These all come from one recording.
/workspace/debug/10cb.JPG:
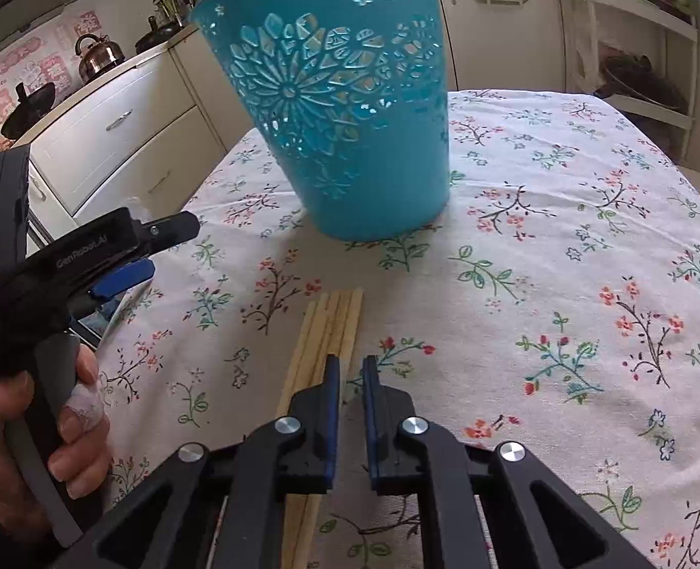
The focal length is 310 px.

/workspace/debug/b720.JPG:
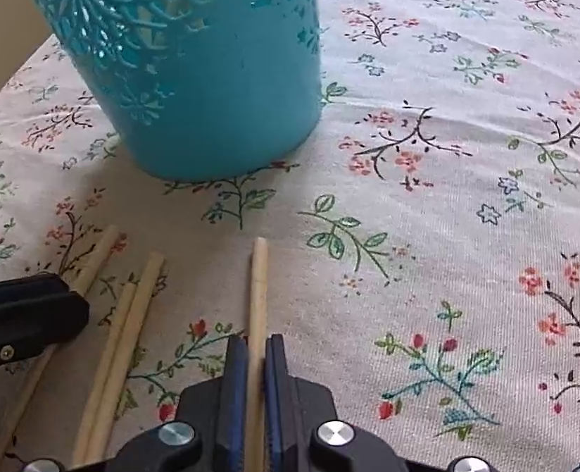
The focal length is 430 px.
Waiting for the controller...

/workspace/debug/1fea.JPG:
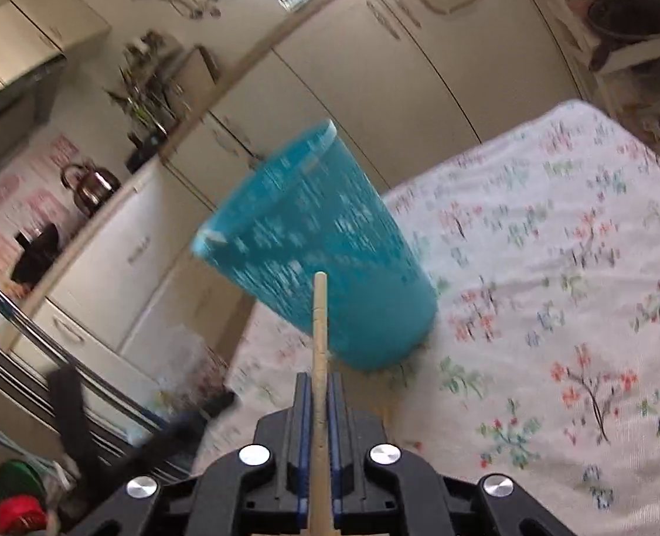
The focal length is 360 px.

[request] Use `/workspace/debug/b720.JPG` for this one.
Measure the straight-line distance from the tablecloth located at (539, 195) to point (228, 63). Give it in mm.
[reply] 129 mm
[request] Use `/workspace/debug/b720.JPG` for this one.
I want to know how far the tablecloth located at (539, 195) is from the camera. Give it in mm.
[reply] 153 mm
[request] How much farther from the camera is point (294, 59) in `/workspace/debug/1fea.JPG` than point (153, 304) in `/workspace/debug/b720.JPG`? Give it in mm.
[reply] 840 mm
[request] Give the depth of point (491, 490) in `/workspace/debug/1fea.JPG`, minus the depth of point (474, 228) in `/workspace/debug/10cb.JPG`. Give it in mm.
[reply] -109 mm
